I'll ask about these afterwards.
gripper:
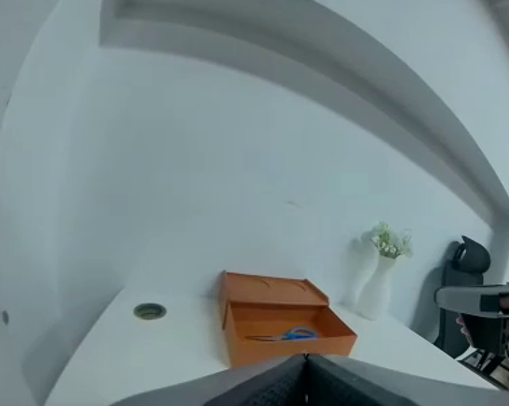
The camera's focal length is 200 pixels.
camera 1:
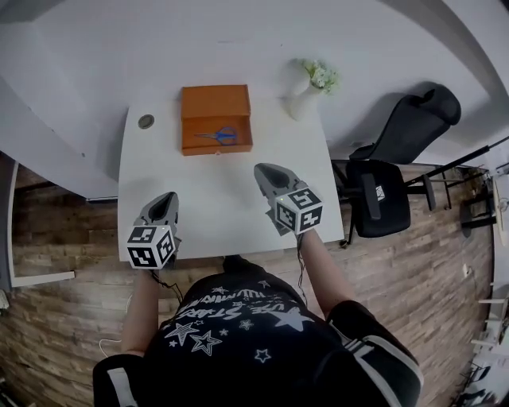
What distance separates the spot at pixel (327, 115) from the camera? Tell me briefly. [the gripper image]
From the lens, the spot at pixel (327, 115) is about 0.582 m away.
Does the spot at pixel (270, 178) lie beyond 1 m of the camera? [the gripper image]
no
